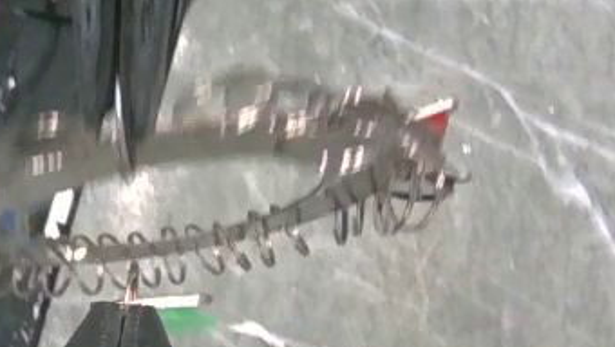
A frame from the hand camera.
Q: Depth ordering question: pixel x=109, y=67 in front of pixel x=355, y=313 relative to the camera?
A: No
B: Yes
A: B
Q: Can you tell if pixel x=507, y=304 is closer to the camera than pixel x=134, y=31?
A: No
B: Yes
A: A
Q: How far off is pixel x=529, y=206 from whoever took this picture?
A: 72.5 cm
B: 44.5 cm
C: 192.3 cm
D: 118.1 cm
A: B
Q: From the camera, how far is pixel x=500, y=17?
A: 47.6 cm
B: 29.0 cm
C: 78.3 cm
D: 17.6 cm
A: A
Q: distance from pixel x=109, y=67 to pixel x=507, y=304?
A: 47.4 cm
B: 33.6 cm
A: B
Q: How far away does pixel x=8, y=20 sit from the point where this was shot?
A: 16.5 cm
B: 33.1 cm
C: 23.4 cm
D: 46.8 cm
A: D
